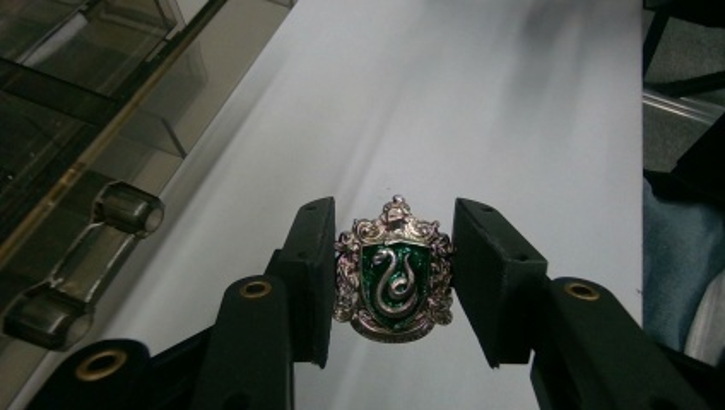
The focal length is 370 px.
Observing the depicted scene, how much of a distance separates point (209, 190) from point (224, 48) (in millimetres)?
93

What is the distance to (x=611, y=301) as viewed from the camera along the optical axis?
0.065 metres

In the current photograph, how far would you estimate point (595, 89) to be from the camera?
23.9 centimetres

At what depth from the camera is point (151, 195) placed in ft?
0.273

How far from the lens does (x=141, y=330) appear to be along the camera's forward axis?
0.152 m

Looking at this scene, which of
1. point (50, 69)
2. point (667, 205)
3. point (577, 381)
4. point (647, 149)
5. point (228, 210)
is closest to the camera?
point (577, 381)

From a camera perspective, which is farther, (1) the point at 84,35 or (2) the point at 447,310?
(1) the point at 84,35

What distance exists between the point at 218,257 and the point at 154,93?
99mm

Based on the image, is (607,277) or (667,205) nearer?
(607,277)

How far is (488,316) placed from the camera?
76 millimetres

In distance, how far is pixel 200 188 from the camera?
18.3 centimetres

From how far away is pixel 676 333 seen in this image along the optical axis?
25.5cm

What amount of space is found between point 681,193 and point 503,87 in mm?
203

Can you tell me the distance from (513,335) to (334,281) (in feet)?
0.131

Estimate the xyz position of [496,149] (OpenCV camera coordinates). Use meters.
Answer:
(0.076, -0.032, 0.211)

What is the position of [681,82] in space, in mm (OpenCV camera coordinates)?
(1072, -413, 1239)

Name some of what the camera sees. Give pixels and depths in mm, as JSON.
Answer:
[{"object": "white bench", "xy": [477, 103], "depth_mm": 225}]

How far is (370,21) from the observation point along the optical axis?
249mm
